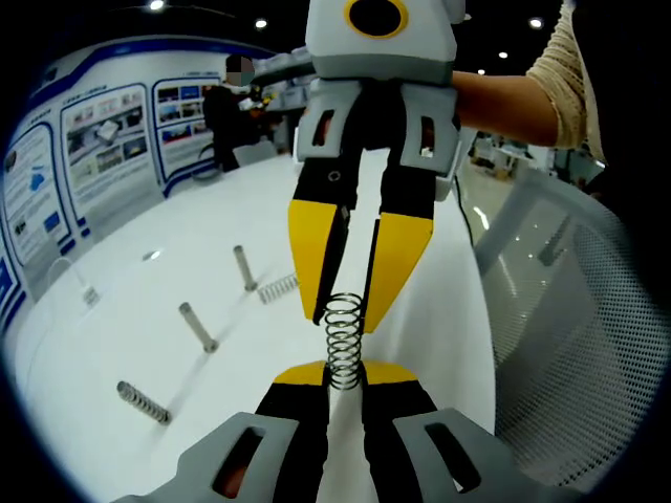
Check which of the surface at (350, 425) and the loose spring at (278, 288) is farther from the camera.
The loose spring at (278, 288).
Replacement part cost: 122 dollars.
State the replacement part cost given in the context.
122 dollars
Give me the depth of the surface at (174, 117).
1.438 m.
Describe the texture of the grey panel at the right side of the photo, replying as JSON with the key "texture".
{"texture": "perforated mesh"}
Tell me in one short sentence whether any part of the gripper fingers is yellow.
Yes, the gripper fingers have yellow parts.
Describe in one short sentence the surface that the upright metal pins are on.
The pins are on a smooth white tabletop.
